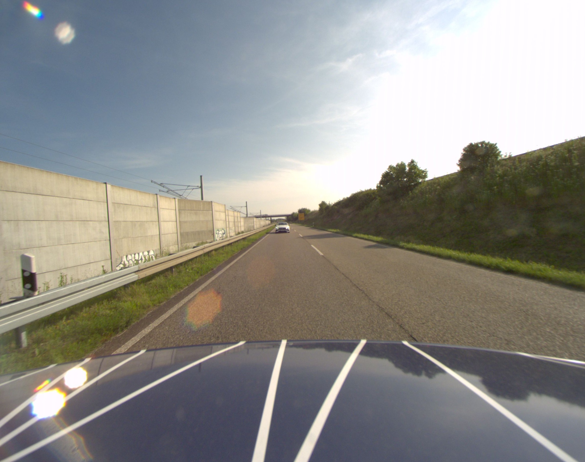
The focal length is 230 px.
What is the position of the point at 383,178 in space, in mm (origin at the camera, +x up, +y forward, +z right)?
(6386, 28571, 10849)

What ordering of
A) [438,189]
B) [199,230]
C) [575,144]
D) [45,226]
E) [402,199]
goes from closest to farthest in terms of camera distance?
[45,226], [575,144], [438,189], [199,230], [402,199]

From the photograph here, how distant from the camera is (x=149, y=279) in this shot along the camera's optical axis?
17.2 ft

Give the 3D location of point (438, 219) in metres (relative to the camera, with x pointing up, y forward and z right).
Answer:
(0.81, 15.99, 9.65)

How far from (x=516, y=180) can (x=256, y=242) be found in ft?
54.1

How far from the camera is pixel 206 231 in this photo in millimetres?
23691

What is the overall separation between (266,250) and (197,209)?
490 inches

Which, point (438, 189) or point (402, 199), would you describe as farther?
point (402, 199)

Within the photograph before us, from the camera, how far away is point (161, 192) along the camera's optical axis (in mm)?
28653

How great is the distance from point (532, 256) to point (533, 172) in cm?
735

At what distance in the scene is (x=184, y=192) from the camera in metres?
26.6

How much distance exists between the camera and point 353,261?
9066 mm

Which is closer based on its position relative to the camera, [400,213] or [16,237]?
[16,237]

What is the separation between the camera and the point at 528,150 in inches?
573

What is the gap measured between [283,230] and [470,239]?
20372 millimetres

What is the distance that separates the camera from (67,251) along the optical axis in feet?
32.0

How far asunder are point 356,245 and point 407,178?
1859 centimetres

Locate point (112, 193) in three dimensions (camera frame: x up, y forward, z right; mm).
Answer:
(2087, 12514, -9971)

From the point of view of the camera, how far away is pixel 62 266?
31.0ft

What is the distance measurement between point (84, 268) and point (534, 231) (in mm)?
19012

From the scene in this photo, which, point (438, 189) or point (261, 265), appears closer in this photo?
point (261, 265)

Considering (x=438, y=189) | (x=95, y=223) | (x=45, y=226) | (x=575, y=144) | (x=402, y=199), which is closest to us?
(x=45, y=226)

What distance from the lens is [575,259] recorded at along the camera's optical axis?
23.9 feet
